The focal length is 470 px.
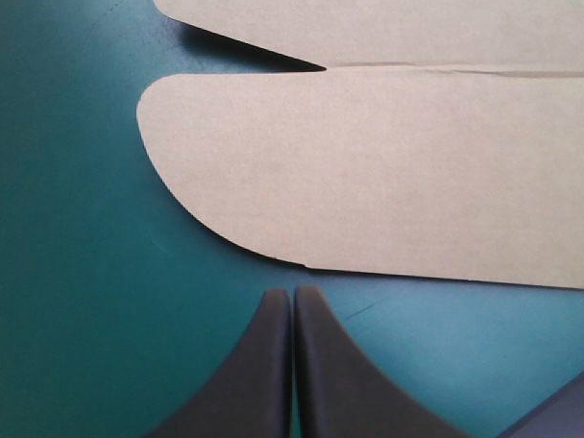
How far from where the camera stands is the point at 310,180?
8.85 inches

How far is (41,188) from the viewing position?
244 millimetres

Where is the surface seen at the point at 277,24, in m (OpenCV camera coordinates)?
(-0.008, -0.104, 0.250)

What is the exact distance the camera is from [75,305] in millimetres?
226

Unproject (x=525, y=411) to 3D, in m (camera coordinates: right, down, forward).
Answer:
(0.090, 0.074, 0.190)

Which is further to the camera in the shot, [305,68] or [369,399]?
[305,68]

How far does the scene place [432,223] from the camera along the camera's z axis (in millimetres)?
212

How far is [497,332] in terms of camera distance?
0.20 metres

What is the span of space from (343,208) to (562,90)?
11.4cm

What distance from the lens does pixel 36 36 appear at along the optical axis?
271 mm

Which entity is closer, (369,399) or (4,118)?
(369,399)

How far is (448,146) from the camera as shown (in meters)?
0.22

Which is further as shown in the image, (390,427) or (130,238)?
(130,238)

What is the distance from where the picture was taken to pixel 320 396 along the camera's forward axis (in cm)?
7.3

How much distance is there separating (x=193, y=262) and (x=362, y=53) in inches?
5.25

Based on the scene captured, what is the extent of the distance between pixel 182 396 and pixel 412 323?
0.10 meters

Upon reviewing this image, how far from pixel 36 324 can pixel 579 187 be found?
0.25 metres

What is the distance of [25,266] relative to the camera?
235 mm

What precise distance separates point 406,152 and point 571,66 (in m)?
0.09

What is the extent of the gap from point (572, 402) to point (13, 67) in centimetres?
31.9

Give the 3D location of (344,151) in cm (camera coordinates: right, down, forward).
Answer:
(2.5, -3.2, 22.6)
